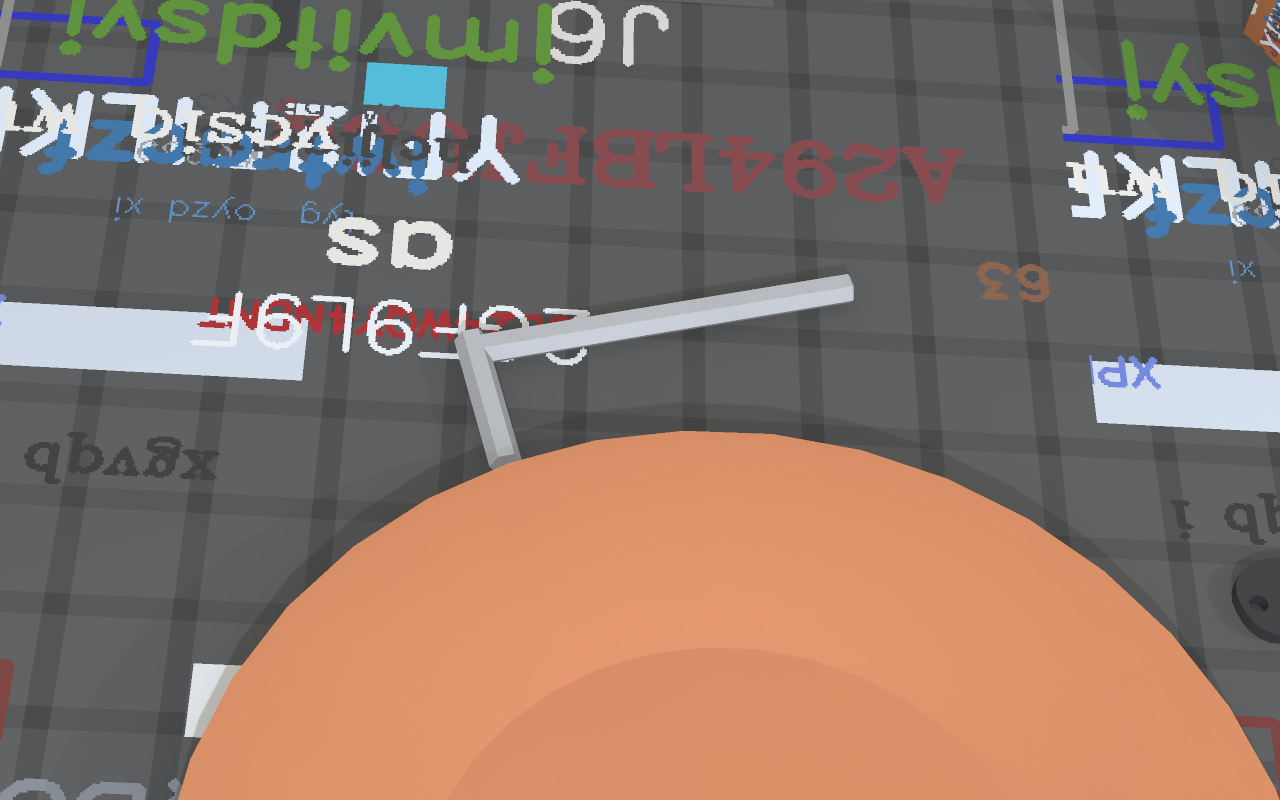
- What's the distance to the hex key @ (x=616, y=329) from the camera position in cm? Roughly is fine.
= 55
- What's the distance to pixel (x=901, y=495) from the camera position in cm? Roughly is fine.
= 52
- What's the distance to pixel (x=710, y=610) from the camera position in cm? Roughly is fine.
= 51
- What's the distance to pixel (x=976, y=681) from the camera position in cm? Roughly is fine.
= 50
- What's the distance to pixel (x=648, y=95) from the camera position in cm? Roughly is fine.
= 59
